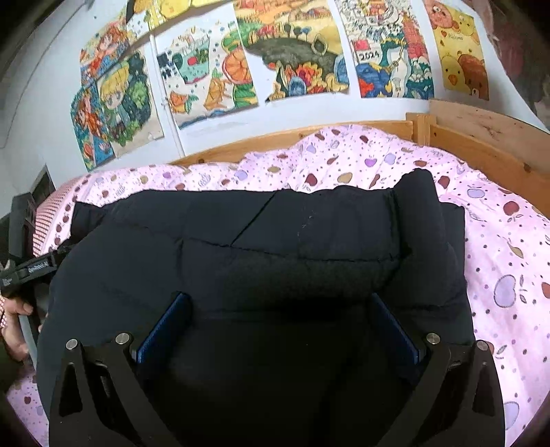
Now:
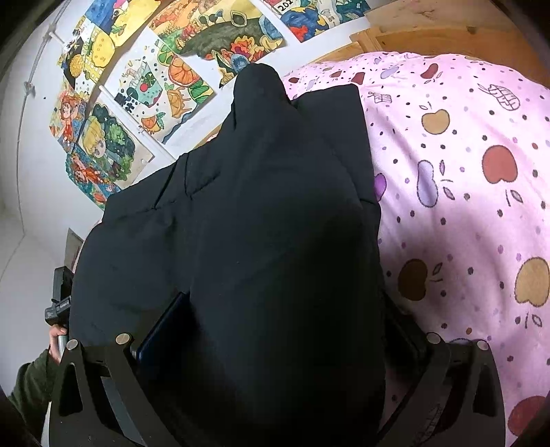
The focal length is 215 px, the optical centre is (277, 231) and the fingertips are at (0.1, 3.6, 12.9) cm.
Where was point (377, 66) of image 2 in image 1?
[461, 178]
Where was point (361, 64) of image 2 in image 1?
[445, 166]
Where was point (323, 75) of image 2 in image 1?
[406, 158]
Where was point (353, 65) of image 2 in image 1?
[437, 163]
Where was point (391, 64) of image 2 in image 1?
[473, 183]
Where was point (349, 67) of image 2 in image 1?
[433, 163]
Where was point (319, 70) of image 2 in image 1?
[397, 147]
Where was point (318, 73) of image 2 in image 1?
[397, 151]
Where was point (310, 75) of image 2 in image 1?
[385, 146]
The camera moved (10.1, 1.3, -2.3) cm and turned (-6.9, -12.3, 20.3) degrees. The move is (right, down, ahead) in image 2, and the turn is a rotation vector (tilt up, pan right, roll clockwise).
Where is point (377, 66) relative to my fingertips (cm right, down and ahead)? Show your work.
Same point in image 1: (461, 178)
Lens distortion: too large to triangulate
Depth by eye ≈ 13.0 cm
Right of the camera ≈ 8.8 cm
Down from the camera ≈ -14.5 cm
Offset = (right, down, depth) - fingertips = (8.8, -14.5, 13.0) - (0.1, 3.6, 12.9) = (8.7, -18.1, 0.1) cm
Would closing now pinch that exact spot? no
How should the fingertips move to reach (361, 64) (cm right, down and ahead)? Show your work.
Same point in image 1: (445, 166)
Lens distortion: too large to triangulate
Depth by eye ≈ 15.5 cm
Right of the camera ≈ 8.6 cm
Down from the camera ≈ -17.1 cm
Offset = (right, down, depth) - fingertips = (8.6, -17.1, 15.5) - (0.1, 3.6, 12.9) = (8.5, -20.7, 2.6) cm
Would closing now pinch that exact spot? no
